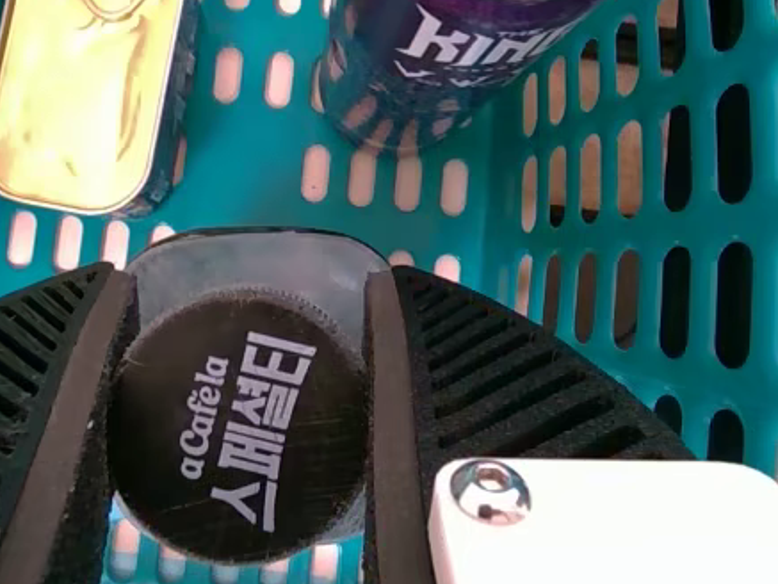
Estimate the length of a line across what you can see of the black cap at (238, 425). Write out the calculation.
Physical span ≈ 3.9 cm
Endpoints: (238, 291), (238, 561)
Span in pixels = 561 - 291 = 270 px
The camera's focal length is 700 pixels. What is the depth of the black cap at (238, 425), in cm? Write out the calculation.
Distance from the camera = focal length × physical span / span in pixels = 700 × 3.9 / 270 = 10.1 cm
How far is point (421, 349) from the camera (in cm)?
10.1
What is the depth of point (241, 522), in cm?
10.1
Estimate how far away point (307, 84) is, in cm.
27.1
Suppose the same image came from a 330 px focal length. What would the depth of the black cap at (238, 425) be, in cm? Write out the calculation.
Distance from the camera = focal length × physical span / span in pixels = 330 × 3.9 / 270 = 4.8 cm
